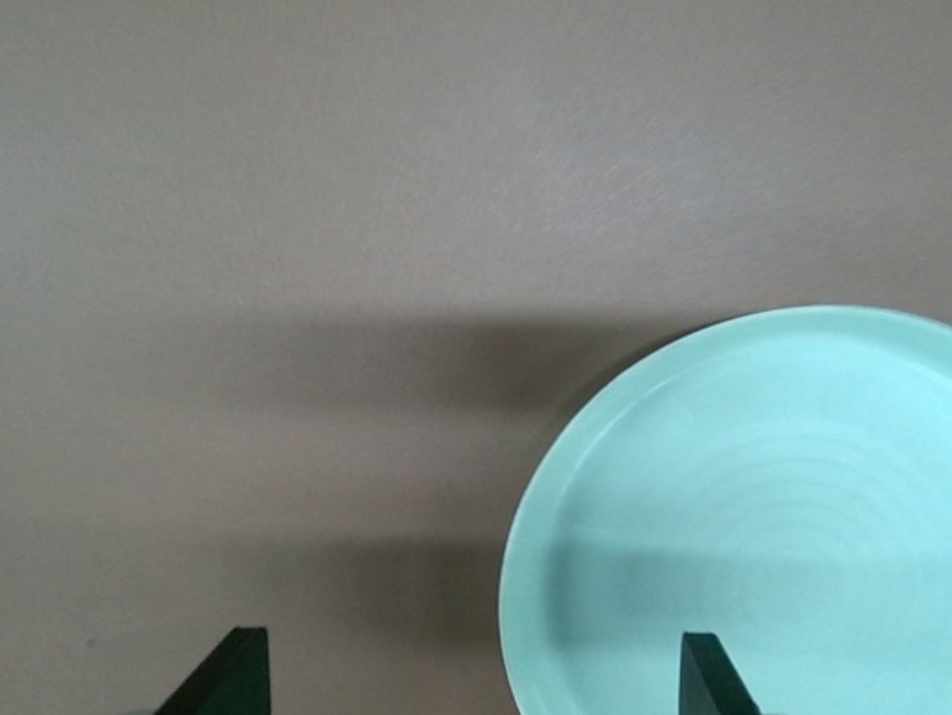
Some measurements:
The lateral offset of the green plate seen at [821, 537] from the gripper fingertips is 104 millimetres to the right.
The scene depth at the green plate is 216 millimetres.
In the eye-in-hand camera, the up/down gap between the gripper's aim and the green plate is 9 millimetres up.
